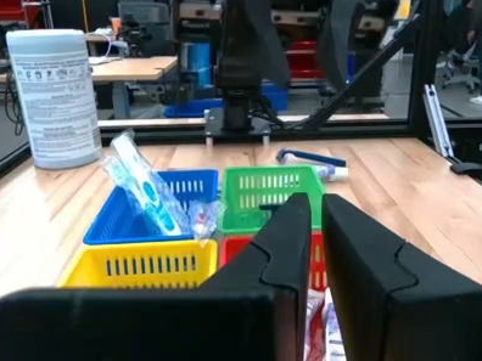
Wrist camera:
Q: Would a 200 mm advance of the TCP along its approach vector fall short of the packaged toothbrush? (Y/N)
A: Y
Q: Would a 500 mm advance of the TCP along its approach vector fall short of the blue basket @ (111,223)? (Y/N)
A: N
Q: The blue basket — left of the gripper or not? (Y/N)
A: Y
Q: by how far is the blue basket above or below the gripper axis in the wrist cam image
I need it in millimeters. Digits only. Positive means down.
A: 143
